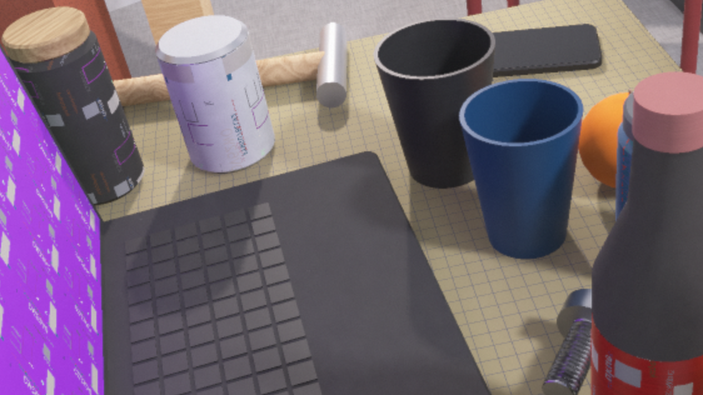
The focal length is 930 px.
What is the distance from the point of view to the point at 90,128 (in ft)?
2.34

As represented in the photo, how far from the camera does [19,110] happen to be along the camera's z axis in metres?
0.61

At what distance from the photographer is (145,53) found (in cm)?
267.2

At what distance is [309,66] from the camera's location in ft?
2.77

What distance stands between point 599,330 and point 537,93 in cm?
24.0

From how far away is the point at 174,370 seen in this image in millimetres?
578

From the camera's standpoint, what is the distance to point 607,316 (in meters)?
0.40

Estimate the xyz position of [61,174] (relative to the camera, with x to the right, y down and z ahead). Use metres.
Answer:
(-0.204, -0.016, 0.651)

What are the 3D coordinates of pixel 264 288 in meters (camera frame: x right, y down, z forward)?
(-0.059, 0.062, 0.627)

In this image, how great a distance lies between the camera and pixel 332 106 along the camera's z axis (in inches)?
32.27

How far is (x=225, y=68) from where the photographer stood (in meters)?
0.71

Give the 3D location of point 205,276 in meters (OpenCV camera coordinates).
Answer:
(-0.102, 0.056, 0.647)

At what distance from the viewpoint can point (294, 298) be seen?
615mm
